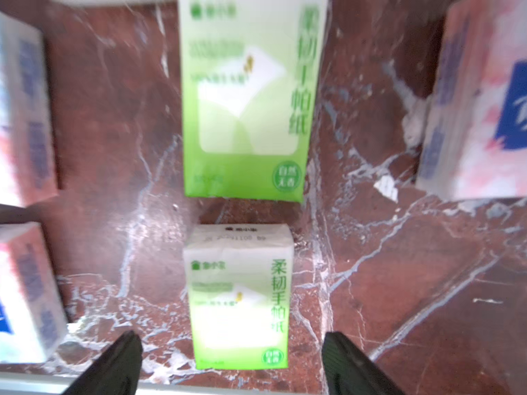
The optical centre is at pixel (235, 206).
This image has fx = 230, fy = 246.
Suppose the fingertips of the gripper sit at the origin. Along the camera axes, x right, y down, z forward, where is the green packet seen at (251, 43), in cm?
(0.7, -10.5, -1.2)

